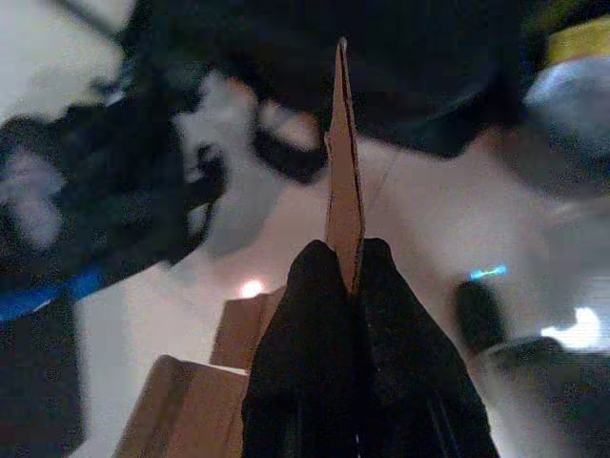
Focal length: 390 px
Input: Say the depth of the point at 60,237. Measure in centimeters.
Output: It's about 43.5 cm away.
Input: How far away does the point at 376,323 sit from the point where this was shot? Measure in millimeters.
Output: Around 63 mm.
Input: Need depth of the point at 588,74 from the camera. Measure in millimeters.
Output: Roughly 404 mm from the viewpoint.
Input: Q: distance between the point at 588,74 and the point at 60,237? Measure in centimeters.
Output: Roughly 59.8 cm in a straight line.
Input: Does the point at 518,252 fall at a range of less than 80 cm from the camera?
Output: yes
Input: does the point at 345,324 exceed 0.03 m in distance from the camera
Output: yes
